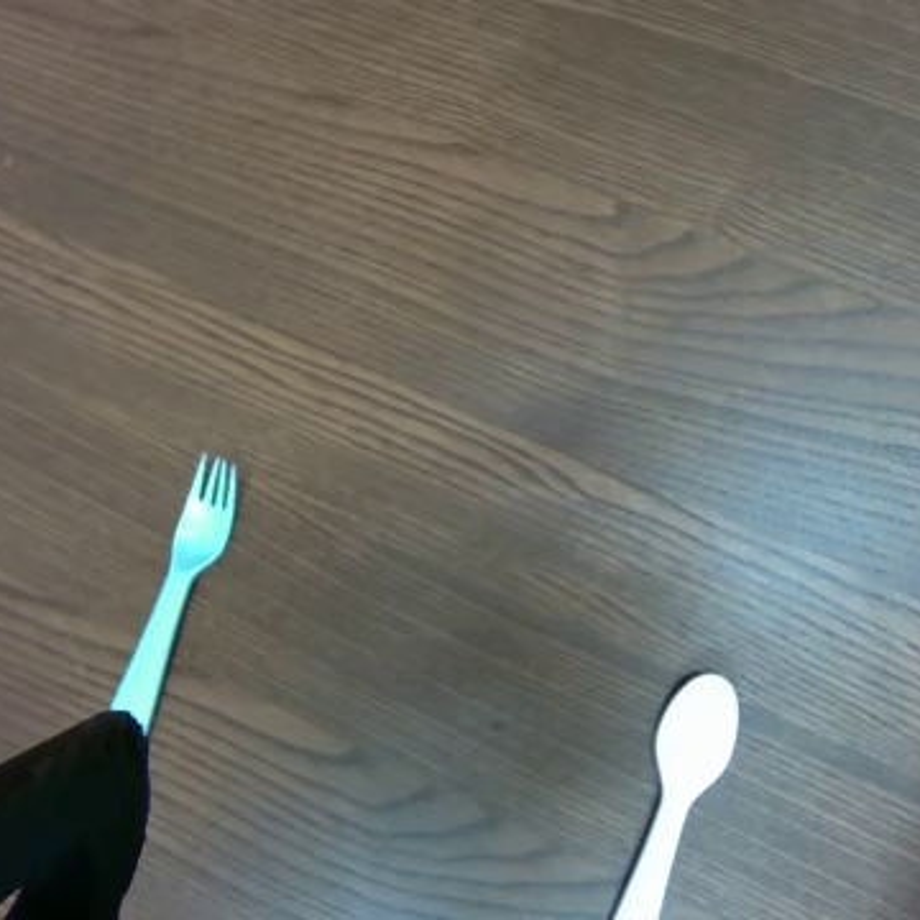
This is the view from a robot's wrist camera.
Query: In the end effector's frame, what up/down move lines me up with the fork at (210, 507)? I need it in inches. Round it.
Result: Down 5 inches
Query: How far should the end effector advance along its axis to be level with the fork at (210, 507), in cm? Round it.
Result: Around 27 centimeters
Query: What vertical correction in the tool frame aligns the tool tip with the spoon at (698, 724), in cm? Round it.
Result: Down 19 centimeters
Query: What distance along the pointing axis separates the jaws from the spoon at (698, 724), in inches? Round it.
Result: Around 8 inches
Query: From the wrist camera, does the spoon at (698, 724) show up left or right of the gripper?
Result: Right
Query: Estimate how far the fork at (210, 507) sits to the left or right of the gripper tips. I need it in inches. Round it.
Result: Left 7 inches
